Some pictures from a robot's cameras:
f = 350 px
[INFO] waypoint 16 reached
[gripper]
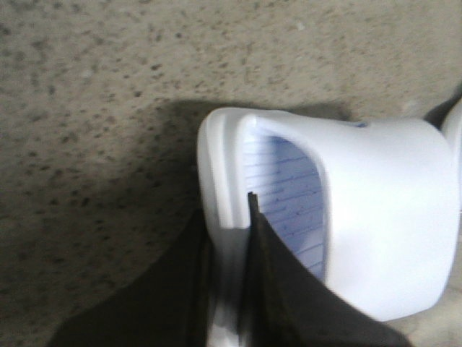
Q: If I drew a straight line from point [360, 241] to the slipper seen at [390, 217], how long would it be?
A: 19 mm
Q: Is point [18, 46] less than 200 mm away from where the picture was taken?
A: yes
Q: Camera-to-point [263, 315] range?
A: 73 mm
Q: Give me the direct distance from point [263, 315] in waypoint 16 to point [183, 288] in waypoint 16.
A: 17 mm
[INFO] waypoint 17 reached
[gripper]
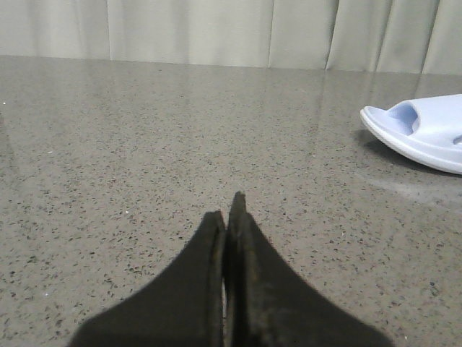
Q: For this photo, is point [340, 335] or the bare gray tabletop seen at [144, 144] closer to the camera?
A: point [340, 335]
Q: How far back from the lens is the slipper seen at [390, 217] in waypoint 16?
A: 166 mm
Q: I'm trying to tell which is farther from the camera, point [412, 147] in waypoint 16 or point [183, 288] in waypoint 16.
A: point [412, 147] in waypoint 16
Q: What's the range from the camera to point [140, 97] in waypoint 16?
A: 128 mm
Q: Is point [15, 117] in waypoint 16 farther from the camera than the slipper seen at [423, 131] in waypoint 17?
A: no
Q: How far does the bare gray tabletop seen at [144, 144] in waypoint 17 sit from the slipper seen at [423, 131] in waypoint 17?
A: 266 mm
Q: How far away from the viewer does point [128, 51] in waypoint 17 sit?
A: 699 mm
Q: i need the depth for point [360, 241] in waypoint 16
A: 161 mm
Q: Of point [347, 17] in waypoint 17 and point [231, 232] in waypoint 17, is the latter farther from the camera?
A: no
